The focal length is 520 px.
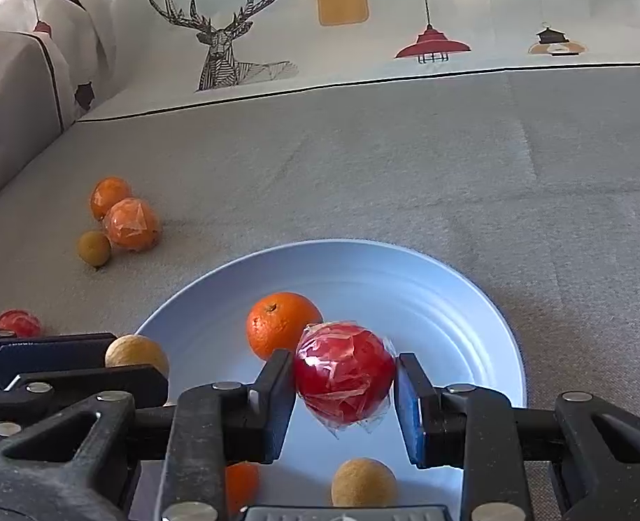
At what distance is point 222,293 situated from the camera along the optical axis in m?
0.289

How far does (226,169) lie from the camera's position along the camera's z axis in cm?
43.3

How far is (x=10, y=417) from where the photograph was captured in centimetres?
11.9

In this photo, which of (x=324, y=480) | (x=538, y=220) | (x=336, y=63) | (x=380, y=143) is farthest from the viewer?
(x=336, y=63)

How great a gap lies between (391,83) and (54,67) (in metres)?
0.375

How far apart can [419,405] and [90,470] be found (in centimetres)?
6.6

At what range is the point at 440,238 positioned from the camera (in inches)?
12.37

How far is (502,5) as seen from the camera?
515mm

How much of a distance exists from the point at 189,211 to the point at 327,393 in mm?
291

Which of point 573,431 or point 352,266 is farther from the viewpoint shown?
point 352,266

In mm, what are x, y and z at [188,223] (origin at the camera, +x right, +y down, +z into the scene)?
(-99, -27, 386)

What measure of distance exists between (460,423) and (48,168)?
1.737 ft

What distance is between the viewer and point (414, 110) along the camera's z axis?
441 millimetres

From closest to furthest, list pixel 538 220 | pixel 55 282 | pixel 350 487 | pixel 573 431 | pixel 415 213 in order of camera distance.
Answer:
1. pixel 573 431
2. pixel 350 487
3. pixel 538 220
4. pixel 415 213
5. pixel 55 282

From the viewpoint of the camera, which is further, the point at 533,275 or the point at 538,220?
the point at 538,220

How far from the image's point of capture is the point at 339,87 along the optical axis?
0.503 m

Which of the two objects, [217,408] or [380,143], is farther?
[380,143]

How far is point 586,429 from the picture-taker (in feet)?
0.249

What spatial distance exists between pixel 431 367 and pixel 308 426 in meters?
0.064

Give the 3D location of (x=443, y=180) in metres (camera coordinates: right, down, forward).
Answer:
(0.086, -0.056, 0.356)

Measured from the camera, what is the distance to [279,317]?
9.83 inches

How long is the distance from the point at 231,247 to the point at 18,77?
13.12 inches

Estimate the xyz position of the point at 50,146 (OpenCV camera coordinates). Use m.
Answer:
(-0.314, -0.130, 0.541)
